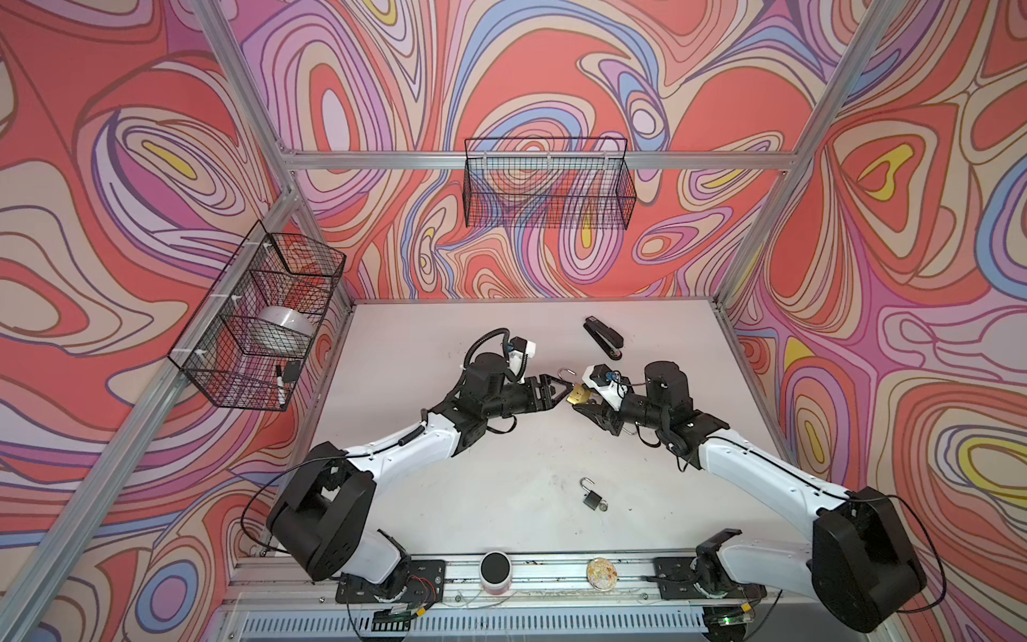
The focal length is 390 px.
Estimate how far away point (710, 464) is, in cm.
58.7
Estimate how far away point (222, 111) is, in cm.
76.7
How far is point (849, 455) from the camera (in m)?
0.794
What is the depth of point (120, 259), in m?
0.555
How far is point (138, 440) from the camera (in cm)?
54.7
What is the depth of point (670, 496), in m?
0.879
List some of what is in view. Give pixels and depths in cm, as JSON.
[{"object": "white tape roll", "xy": [287, 330], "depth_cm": 70.8}, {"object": "black stapler", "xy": [612, 342], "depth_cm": 108.4}]
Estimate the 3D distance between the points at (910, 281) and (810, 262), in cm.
23.9
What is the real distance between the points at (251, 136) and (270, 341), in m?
0.460
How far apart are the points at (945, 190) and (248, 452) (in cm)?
133.9
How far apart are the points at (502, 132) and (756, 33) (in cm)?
53.9
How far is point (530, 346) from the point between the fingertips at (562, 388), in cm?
11.2
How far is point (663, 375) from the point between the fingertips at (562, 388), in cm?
21.5
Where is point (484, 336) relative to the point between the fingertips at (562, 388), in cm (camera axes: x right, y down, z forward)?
-14.6, -10.6, -16.9
